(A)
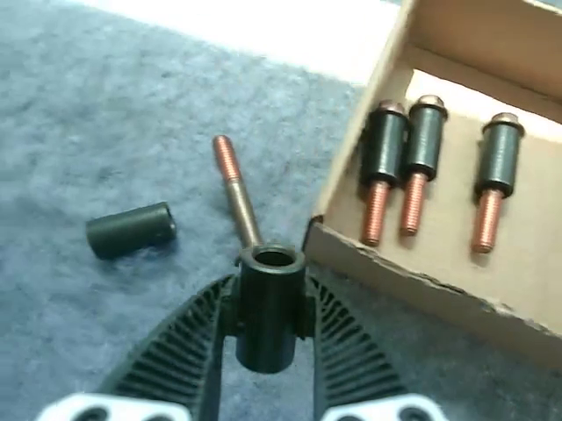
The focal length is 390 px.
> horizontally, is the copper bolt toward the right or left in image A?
Right.
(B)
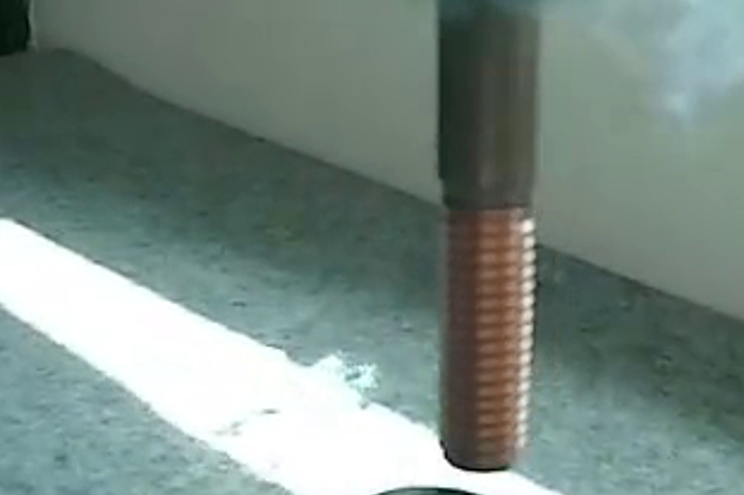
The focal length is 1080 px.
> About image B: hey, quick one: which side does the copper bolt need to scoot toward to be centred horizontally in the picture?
Left.
